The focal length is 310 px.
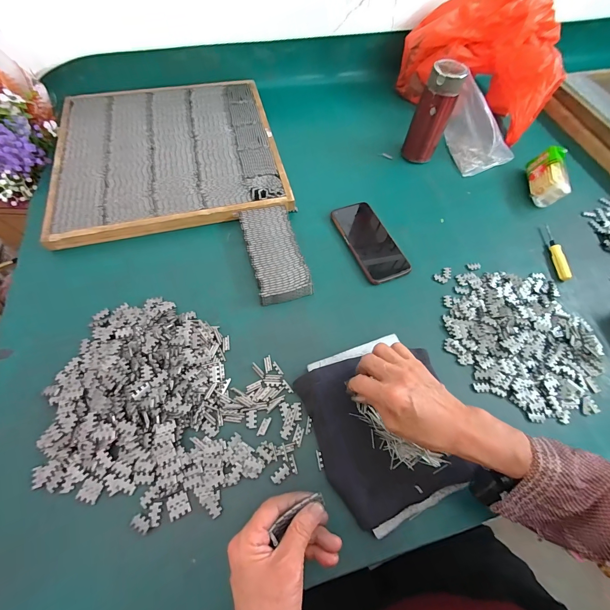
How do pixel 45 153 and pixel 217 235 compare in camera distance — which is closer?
pixel 217 235

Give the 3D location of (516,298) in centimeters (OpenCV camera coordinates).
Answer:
(33.2, -0.9, 47.9)

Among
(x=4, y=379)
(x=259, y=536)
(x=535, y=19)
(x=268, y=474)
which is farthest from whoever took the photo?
(x=535, y=19)

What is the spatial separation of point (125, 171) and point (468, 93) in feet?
2.19

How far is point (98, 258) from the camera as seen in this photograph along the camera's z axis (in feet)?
1.64

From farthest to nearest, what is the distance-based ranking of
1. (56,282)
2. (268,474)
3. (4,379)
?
(56,282) → (4,379) → (268,474)

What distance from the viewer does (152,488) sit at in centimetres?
34.0

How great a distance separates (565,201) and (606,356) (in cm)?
31.9

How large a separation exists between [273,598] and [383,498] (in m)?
0.15

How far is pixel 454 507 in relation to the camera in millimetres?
348

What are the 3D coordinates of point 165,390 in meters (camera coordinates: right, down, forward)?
(-0.168, 0.104, 0.370)

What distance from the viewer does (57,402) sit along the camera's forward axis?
0.37 m

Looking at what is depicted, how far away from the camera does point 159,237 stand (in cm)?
53.2

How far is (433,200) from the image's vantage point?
1.889ft

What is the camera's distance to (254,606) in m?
0.24

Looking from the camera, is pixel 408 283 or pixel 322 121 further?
pixel 322 121

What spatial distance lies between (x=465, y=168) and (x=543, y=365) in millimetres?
420

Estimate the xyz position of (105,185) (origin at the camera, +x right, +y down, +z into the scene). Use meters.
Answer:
(-0.341, -0.205, 0.523)

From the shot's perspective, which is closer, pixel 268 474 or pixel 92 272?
pixel 268 474

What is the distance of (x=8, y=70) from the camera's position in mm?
580

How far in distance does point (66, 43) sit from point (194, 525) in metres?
0.91

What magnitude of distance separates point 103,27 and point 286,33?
39.3 centimetres

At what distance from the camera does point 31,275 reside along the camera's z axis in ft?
1.50
